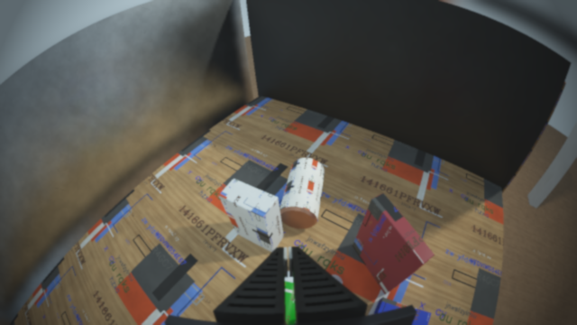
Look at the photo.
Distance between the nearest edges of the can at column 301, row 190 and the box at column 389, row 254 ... 7.0 centimeters
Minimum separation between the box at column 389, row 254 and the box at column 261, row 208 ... 12.1 centimeters
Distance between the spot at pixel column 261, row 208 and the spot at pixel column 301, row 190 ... 10.0 centimeters
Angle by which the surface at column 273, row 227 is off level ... 90°
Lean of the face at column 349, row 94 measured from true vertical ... 0°
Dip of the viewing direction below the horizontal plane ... 44°
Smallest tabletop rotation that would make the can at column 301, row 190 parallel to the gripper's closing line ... 76°
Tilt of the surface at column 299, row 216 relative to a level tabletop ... 89°
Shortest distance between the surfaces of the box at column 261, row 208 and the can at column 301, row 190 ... 1.4 centimeters
